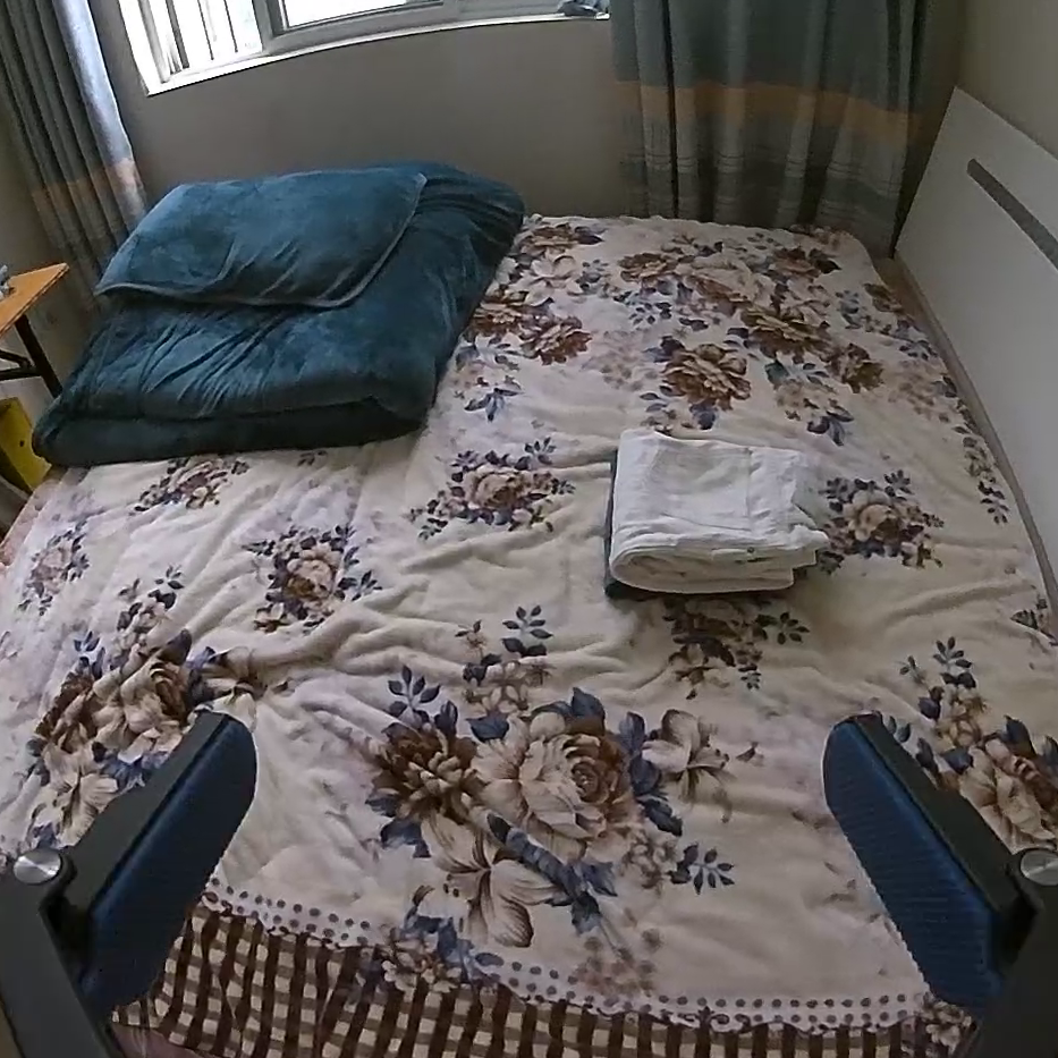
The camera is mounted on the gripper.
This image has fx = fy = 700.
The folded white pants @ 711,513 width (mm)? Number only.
276
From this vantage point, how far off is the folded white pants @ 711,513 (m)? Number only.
0.877
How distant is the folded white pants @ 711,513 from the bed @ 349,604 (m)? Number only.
0.501
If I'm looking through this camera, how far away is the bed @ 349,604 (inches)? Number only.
36.6
